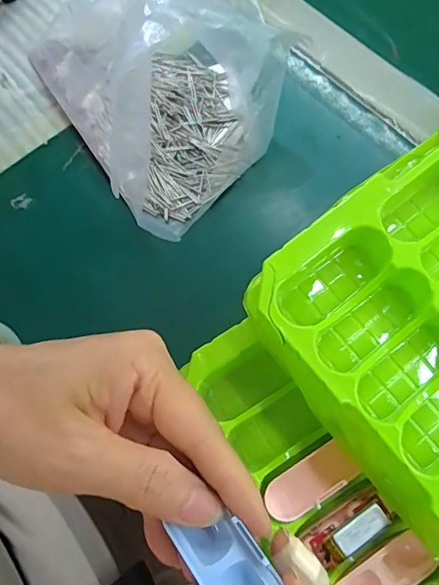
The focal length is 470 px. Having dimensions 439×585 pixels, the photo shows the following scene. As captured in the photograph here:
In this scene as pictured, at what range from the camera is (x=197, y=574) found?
16.4 centimetres

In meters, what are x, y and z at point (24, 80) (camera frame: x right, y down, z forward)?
(-0.150, -0.165, 0.384)

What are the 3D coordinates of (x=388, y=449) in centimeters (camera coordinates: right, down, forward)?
(8.0, 7.5, 21.4)

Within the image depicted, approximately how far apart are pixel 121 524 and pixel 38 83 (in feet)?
1.094

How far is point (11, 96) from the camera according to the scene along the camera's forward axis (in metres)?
0.381

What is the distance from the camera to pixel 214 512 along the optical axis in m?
0.172

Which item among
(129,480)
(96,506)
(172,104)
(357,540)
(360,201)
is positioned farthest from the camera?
(172,104)

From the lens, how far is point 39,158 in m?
0.360

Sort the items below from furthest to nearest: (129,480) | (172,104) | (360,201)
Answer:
(172,104)
(360,201)
(129,480)

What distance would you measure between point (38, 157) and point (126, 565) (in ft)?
0.957

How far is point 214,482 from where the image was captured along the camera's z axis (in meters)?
0.169

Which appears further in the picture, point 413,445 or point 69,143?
point 69,143

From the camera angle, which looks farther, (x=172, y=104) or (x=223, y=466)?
(x=172, y=104)

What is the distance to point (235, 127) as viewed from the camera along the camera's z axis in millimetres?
343

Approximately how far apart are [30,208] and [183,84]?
0.146 metres

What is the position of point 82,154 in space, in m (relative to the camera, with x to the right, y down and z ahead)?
(-0.099, -0.102, 0.358)

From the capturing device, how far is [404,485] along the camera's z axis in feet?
0.711

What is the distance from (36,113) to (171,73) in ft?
0.352

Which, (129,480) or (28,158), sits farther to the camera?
(28,158)

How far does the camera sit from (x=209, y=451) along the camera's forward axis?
6.73 inches

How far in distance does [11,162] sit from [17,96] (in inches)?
2.25

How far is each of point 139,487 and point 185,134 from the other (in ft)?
0.857

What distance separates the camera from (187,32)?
0.364 m
